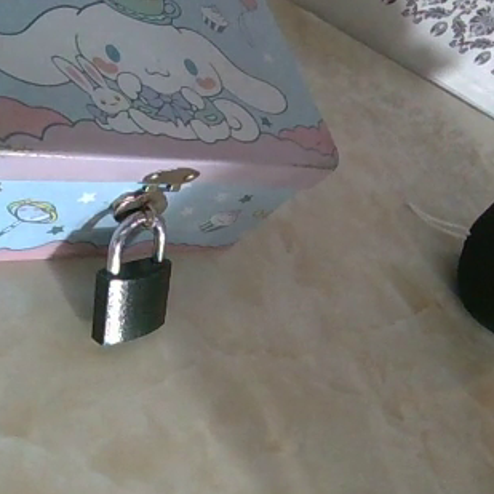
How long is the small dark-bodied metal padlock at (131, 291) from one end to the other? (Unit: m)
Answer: 0.051 metres
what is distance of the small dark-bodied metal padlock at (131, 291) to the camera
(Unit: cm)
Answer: 23.4 centimetres
